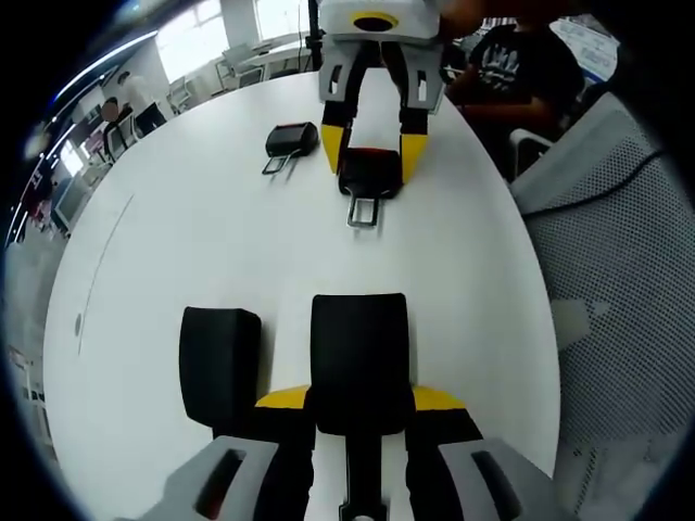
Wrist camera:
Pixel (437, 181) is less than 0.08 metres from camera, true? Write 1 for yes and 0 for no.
0
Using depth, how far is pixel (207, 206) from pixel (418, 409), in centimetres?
23.9 centimetres
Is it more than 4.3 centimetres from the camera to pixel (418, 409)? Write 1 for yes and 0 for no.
1
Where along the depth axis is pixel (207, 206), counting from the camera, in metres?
0.187 metres
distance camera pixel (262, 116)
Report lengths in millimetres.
269 millimetres
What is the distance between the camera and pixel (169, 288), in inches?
5.9 inches
